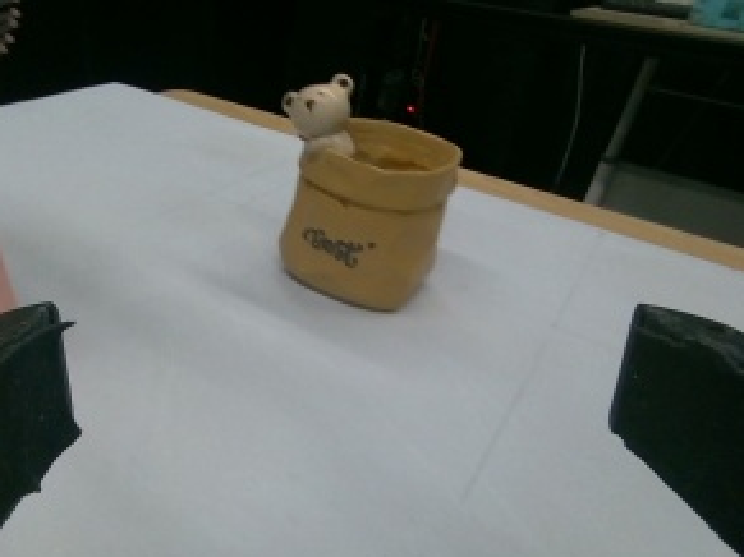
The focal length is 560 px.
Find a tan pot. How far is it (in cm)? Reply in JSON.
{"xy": [372, 198], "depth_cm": 25.2}
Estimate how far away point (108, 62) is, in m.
1.266
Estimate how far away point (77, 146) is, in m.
0.447
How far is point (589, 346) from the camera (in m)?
0.277
